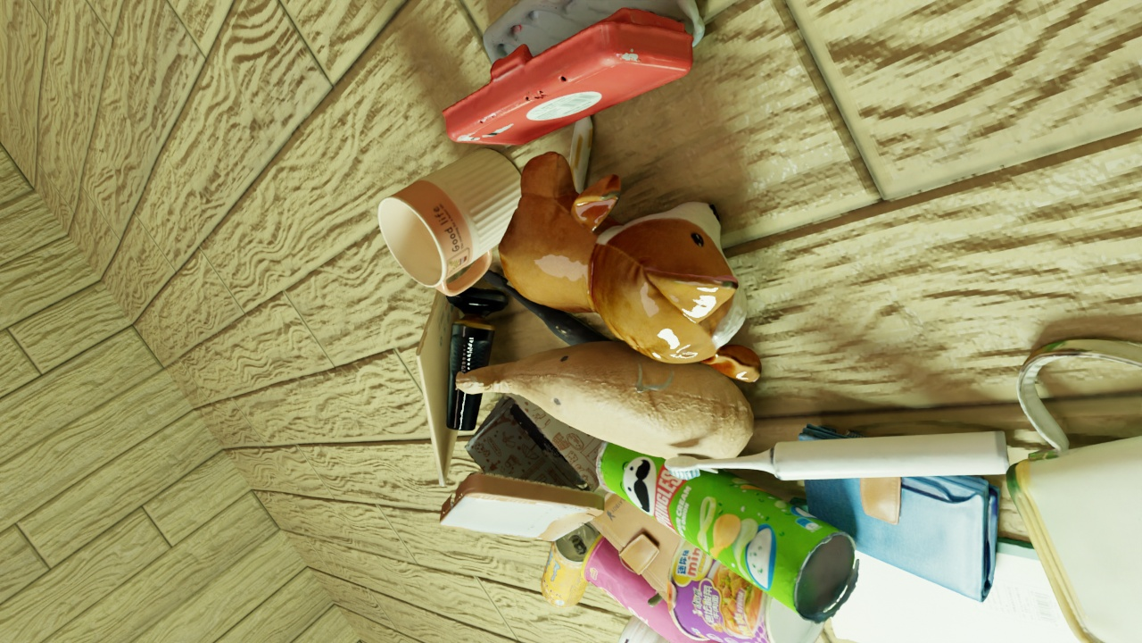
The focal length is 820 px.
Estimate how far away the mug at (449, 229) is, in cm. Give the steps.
Edges: (389, 250), (520, 175)
Real size across the line of sight: about 13.1 cm
Size in the image = sqrt((520 - 389)^2 + (250 - 175)^2) = 151 px
Distance from the camera = focal length * real size / size in the image = 820 * 13.1 / 151 = 71.1 cm
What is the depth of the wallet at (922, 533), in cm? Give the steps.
Edges: (807, 510), (998, 510)
Real size across the line of sight: about 13.4 cm
Size in the image = 998 - 807 = 191 px
Distance from the camera = focal length * real size / size in the image = 820 * 13.4 / 191 = 57.5 cm
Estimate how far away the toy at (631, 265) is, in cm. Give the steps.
Edges: (500, 240), (744, 321)
Real size across the line of sight: about 18.0 cm
Size in the image = sqrt((744 - 500)^2 + (321 - 240)^2) = 257 px
Distance from the camera = focal length * real size / size in the image = 820 * 18.0 / 257 = 57.4 cm
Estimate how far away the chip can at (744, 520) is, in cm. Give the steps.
Edges: (603, 442), (845, 600)
Real size across the line of sight: about 23.6 cm
Size in the image = sqrt((845 - 603)^2 + (600 - 442)^2) = 289 px
Distance from the camera = focal length * real size / size in the image = 820 * 23.6 / 289 = 67.0 cm
